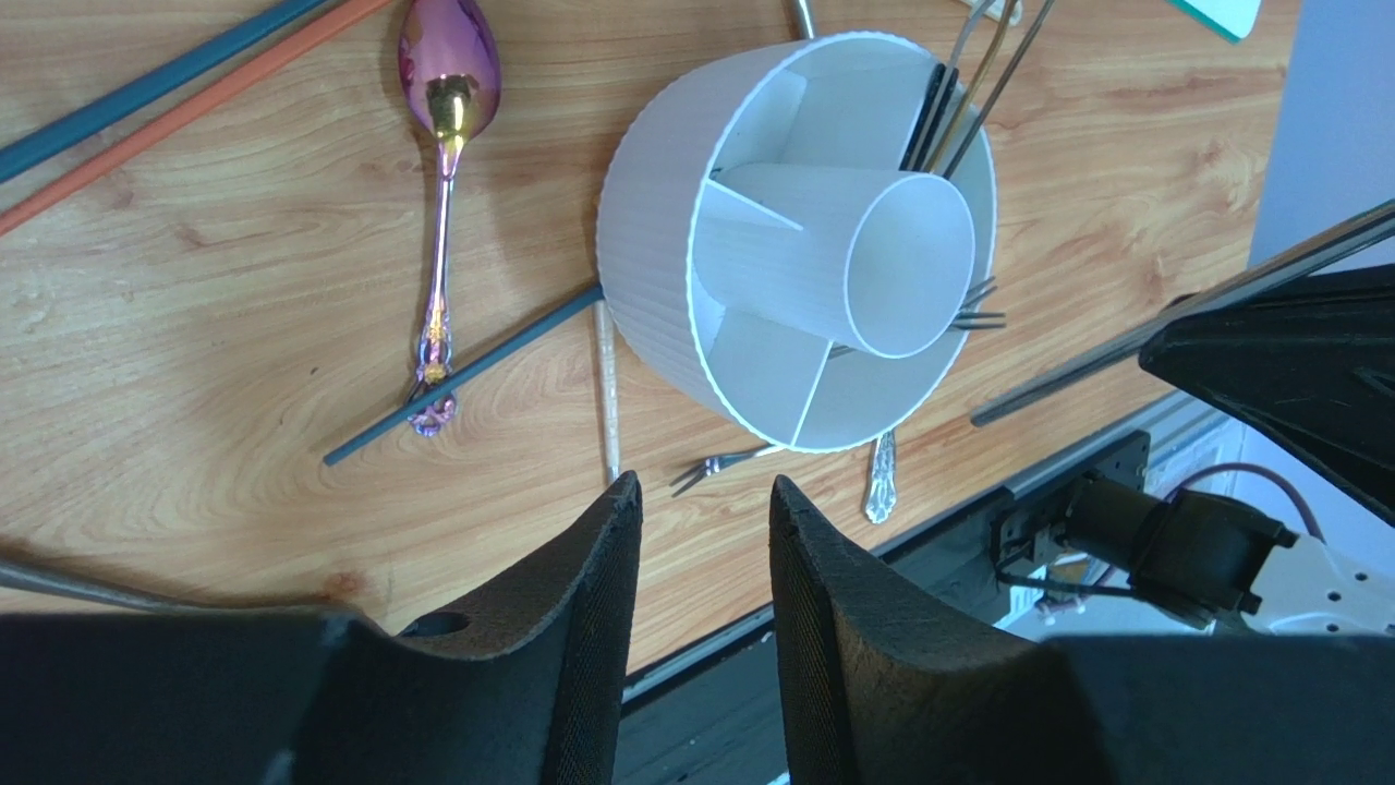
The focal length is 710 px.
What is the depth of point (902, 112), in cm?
25.3
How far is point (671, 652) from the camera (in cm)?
39.9
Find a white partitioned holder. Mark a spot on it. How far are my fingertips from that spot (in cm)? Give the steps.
Where the fingertips would meet: at (704, 490), depth ≈ 14.9 cm
White partitioned holder: at (807, 105), depth ≈ 28.4 cm
Forward = object depth - fingertip depth = 28.4 - 14.9 = 13.5 cm
Right of the fingertips ≈ 4.1 cm
Down from the fingertips ≈ -13.7 cm
Straight-line distance = sqrt(forward^2 + right^2 + down^2) = sqrt(13.5^2 + 4.1^2 + (-13.7)^2) = 19.7 cm
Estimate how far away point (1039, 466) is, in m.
0.548
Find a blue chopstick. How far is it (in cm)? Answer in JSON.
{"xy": [147, 88], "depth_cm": 20.8}
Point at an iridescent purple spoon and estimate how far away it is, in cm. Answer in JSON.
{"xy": [448, 56], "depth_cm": 24.5}
